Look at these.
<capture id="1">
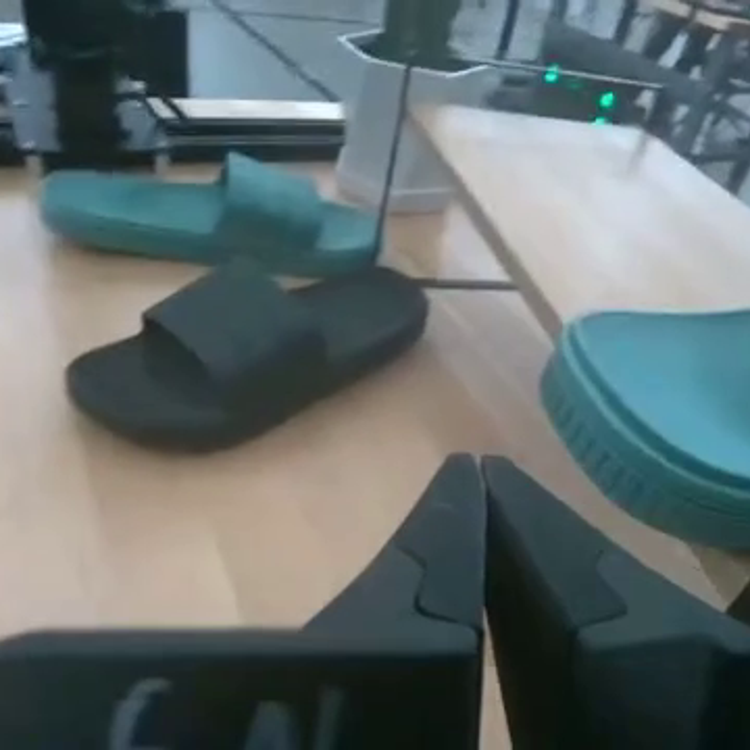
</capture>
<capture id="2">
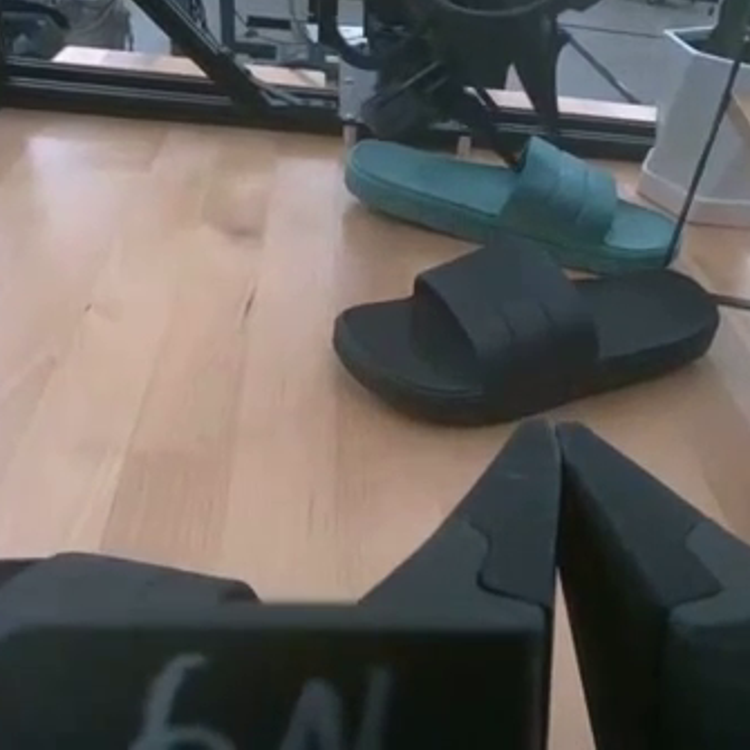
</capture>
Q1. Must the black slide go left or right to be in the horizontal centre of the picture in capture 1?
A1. right

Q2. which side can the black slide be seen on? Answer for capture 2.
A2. right

